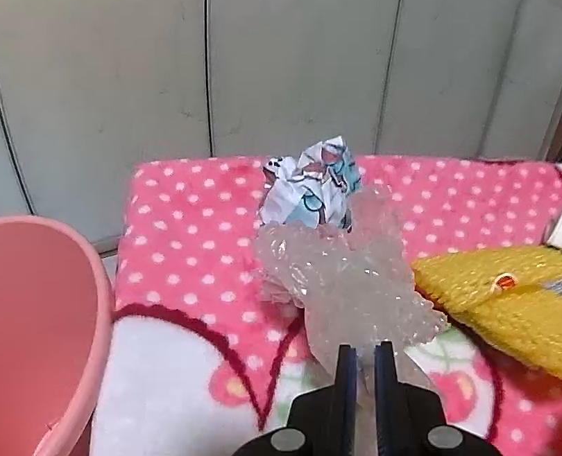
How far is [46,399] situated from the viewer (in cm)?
34.8

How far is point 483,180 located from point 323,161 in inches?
5.59

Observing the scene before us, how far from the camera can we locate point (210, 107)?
78.8 cm

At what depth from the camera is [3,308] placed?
299mm

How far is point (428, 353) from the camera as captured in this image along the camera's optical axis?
0.20 m

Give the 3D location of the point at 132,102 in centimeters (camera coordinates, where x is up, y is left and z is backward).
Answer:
(22.4, 27.5, -72.1)

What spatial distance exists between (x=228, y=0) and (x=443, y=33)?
1.608ft

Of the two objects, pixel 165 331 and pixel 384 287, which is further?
pixel 165 331

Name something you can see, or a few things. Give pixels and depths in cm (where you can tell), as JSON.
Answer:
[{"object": "clear crumpled bubble wrap", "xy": [349, 279]}, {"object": "pink dotted table cloth", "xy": [182, 223], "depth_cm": 26.7}]

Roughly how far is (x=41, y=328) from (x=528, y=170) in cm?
43.2

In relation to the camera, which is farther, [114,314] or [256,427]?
[114,314]

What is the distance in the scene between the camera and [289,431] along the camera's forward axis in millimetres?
81

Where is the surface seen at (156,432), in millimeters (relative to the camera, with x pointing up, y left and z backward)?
(-86, 58, -165)

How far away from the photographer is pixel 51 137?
693 millimetres

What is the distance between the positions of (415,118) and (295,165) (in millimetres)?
830

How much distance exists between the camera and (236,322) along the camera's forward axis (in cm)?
21.4

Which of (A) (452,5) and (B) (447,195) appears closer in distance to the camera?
(B) (447,195)

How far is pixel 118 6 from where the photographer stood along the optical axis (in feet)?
1.98
